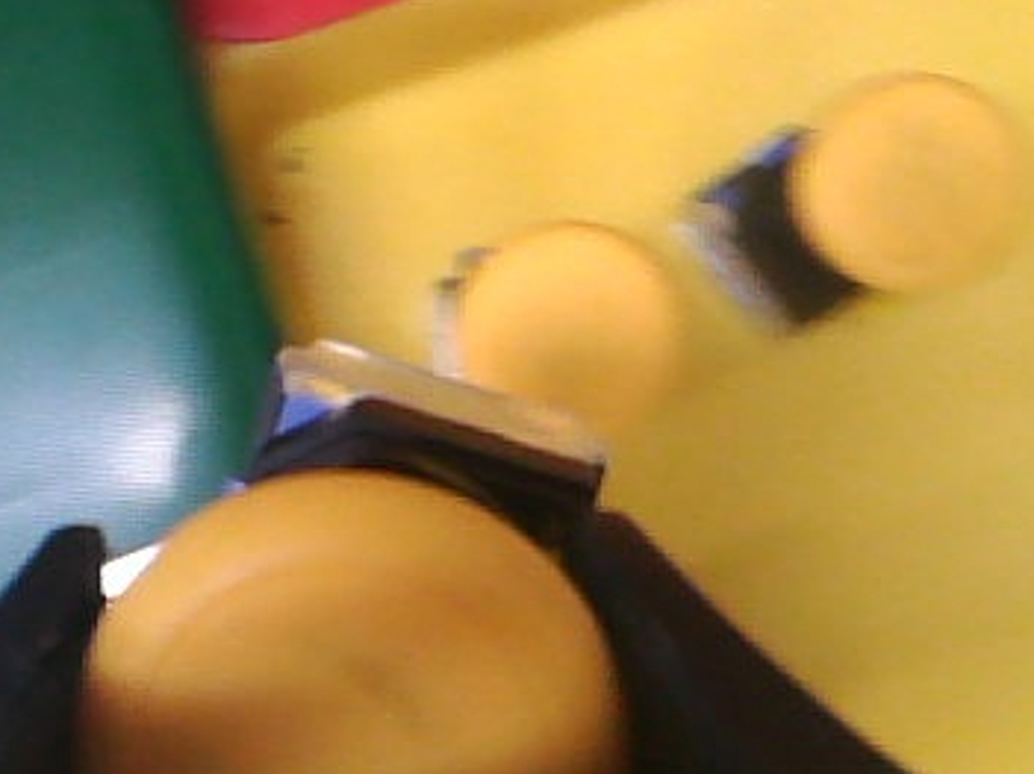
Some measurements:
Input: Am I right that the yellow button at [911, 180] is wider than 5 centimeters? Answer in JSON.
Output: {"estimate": false}
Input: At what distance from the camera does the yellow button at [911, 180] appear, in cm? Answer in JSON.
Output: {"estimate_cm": 24.1}
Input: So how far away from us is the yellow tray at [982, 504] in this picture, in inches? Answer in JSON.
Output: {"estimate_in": 12.1}
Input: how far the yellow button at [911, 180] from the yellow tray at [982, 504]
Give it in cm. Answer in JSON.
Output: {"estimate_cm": 10.3}
